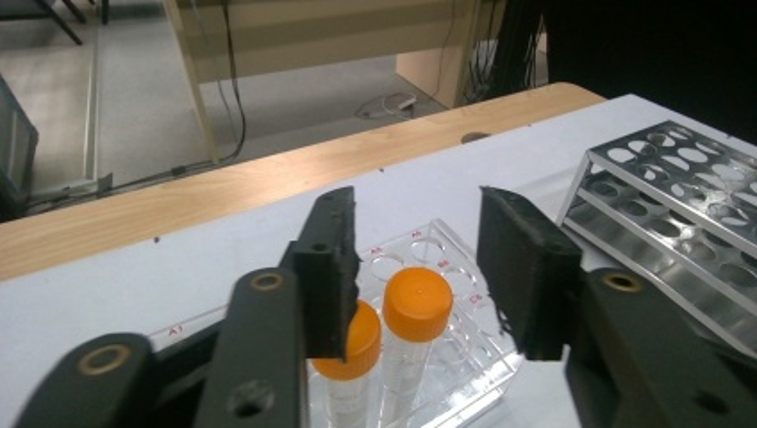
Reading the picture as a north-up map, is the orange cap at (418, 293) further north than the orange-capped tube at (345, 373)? Yes.
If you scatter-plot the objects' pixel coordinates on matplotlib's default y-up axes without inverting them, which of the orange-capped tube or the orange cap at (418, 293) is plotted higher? The orange-capped tube.
